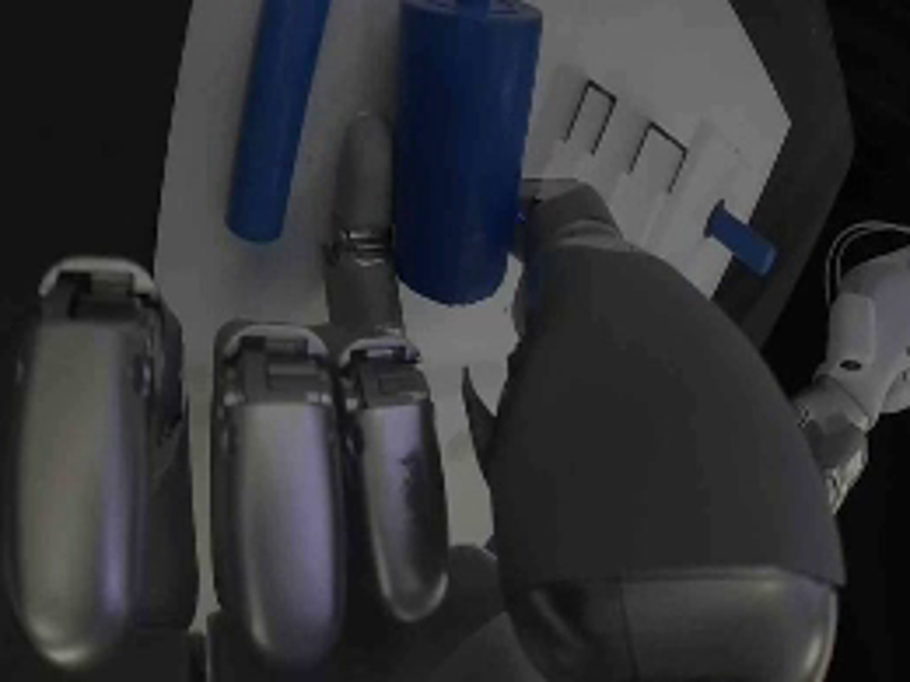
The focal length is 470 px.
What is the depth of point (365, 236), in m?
0.133
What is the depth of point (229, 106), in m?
0.102
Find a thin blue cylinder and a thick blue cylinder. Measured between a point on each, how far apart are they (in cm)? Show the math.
Thin blue cylinder: pixel (278, 92), depth ≈ 9.3 cm
Thick blue cylinder: pixel (463, 134), depth ≈ 10.7 cm
Difference in the image plane ≈ 4.0 cm
Depth difference = 10.7 − 9.3 = 1.4 cm
Straight-line distance = √(difference in the image plane² + depth difference²) = √(4.0² + 1.4²) = 4.2 cm
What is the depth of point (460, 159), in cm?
11.0
